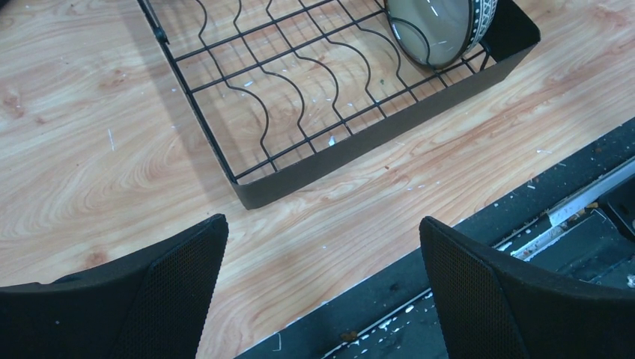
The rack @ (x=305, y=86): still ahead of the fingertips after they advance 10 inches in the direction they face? No
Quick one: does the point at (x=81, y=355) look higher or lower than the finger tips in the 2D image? Lower
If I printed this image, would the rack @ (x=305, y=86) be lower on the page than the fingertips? No
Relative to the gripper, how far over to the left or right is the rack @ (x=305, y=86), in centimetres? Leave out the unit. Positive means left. +2.1
